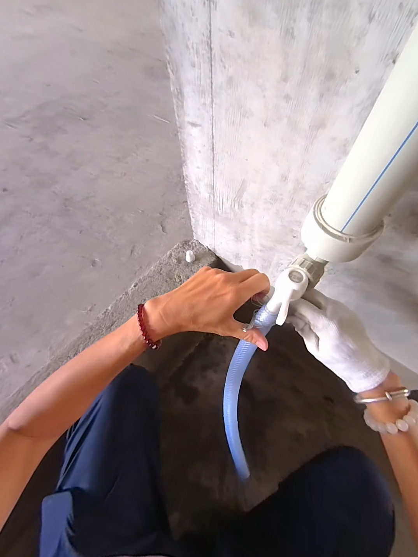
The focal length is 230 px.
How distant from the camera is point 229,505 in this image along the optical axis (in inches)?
23.68

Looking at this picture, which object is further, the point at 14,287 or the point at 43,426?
the point at 14,287

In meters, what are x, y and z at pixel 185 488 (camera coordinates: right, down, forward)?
(-0.066, 0.578, 0.618)

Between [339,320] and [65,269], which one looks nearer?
[339,320]

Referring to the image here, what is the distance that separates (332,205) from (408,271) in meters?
0.182

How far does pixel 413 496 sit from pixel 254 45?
0.487 m

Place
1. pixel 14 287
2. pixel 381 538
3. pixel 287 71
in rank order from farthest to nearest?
1. pixel 14 287
2. pixel 381 538
3. pixel 287 71

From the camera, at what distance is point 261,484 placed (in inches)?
23.98

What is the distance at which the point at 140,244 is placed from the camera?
39.84 inches

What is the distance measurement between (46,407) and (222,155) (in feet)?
1.311

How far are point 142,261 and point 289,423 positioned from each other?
0.798 meters

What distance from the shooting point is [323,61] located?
205 millimetres

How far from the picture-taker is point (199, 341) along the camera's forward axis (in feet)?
2.647

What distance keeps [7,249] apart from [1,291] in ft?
0.854

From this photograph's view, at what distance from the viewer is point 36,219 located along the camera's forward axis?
1.117 metres

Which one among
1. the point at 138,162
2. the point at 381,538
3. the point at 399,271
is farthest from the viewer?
the point at 138,162

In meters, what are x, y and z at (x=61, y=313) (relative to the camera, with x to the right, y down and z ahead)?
(-0.552, 0.132, 0.844)

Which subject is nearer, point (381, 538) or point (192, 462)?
point (381, 538)

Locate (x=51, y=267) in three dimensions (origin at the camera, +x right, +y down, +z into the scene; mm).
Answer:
(-685, -47, 980)

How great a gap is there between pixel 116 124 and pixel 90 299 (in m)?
1.422

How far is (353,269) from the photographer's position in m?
0.345

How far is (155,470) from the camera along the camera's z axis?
1.292ft

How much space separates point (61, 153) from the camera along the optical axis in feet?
4.230
